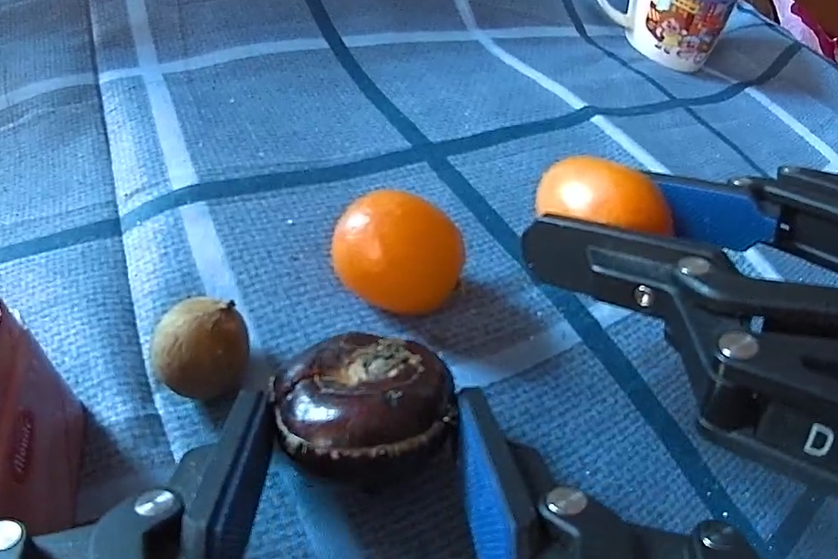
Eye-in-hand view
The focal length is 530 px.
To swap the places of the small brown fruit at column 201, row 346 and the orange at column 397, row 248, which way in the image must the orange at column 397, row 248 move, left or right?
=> left
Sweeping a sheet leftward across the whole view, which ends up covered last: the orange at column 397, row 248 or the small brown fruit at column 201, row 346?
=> the small brown fruit
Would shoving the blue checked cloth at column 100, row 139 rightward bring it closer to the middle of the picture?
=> yes
